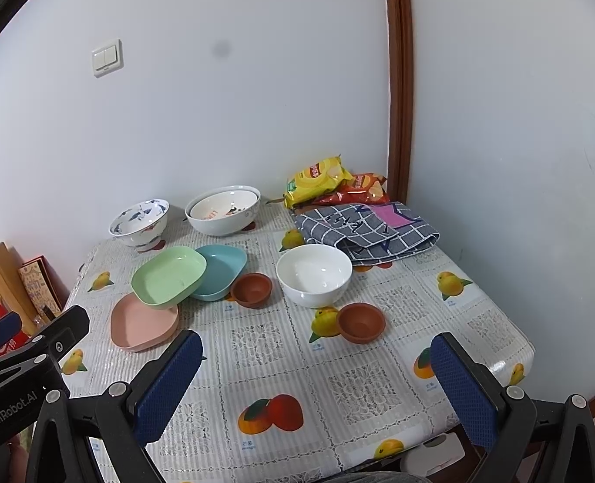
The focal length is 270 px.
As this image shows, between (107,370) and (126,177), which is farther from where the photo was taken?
(126,177)

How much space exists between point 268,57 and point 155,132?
13.84 inches

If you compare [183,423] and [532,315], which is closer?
[183,423]

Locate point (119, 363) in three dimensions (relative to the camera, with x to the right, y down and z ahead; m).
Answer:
(-0.303, 0.196, 0.342)

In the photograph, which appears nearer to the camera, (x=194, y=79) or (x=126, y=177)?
(x=194, y=79)

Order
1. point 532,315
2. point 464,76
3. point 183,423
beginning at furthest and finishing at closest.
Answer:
1. point 464,76
2. point 532,315
3. point 183,423

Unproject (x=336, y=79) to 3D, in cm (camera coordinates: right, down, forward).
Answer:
(9.9, -45.4, 64.4)

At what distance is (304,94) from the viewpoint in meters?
0.652

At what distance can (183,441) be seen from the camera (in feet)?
0.808

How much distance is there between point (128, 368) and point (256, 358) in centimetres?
22.2

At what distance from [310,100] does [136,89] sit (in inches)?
18.82

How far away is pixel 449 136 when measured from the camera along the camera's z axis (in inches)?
22.00

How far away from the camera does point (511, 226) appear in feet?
1.406

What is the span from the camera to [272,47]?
0.562m

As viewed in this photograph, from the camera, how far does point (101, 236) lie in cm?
68.7

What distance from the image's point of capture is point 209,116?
624 millimetres

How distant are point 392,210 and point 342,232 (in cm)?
14.3

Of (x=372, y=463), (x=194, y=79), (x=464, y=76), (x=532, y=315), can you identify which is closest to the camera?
(x=372, y=463)

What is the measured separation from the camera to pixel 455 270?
18.33 inches

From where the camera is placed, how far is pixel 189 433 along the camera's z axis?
25.6 centimetres

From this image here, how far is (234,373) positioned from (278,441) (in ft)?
0.386

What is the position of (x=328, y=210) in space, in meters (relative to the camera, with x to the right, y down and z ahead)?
(0.070, -0.070, 0.605)

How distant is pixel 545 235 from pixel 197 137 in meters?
0.831
